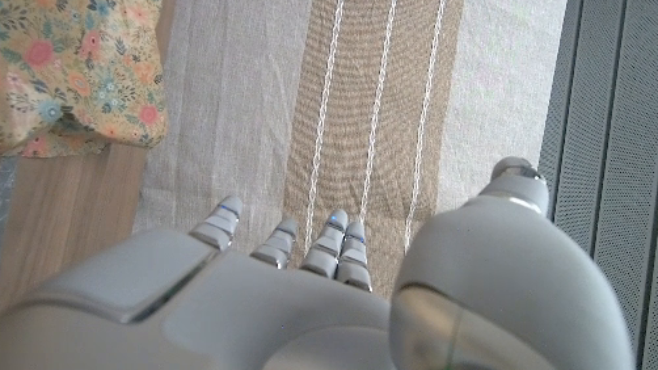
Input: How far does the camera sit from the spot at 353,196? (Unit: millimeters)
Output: 591 millimeters
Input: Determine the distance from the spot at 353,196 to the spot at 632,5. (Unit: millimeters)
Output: 1473 millimeters
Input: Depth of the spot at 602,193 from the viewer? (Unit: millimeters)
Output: 1101 millimeters
